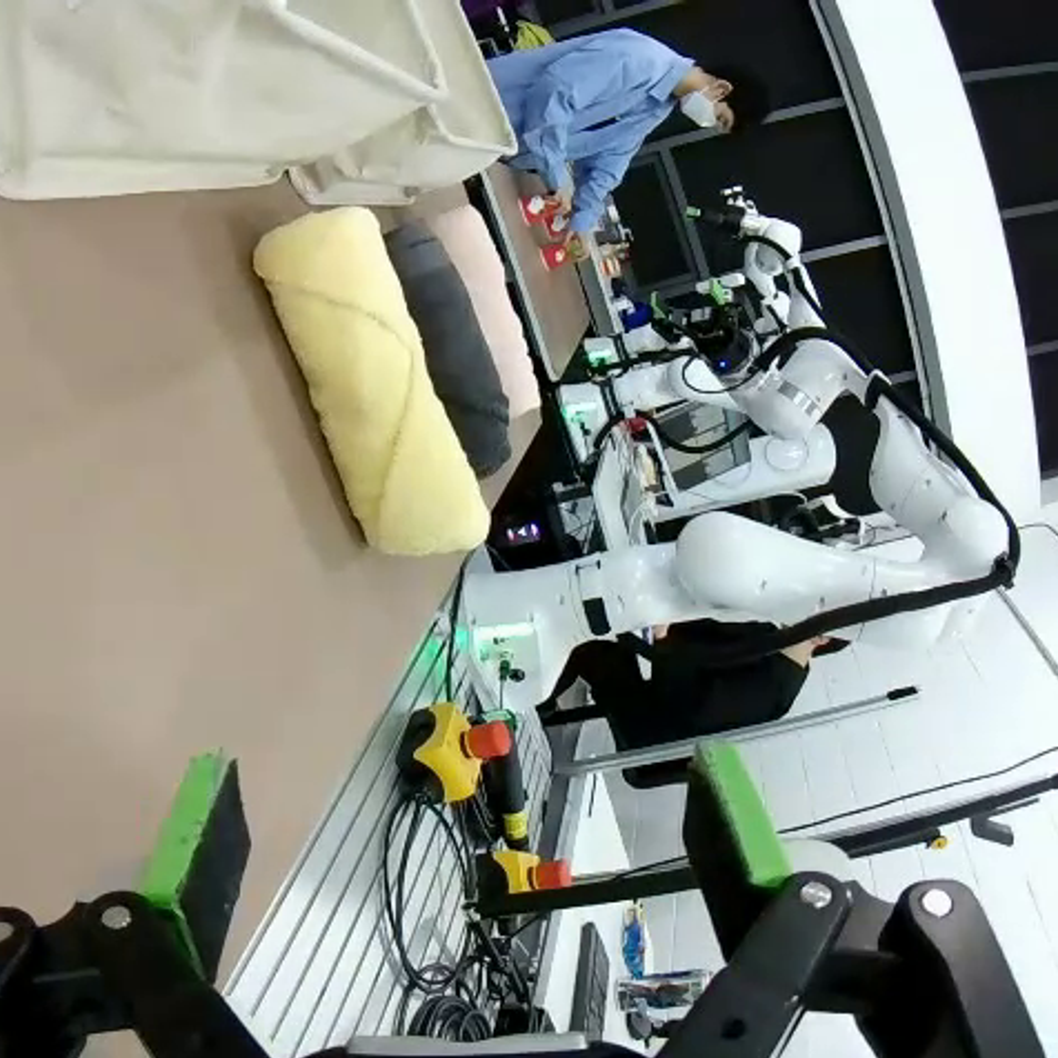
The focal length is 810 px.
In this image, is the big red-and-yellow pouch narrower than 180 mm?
I can't see the big red-and-yellow pouch here.
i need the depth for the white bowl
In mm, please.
The camera can't see the white bowl from here.
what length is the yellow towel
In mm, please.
215 mm
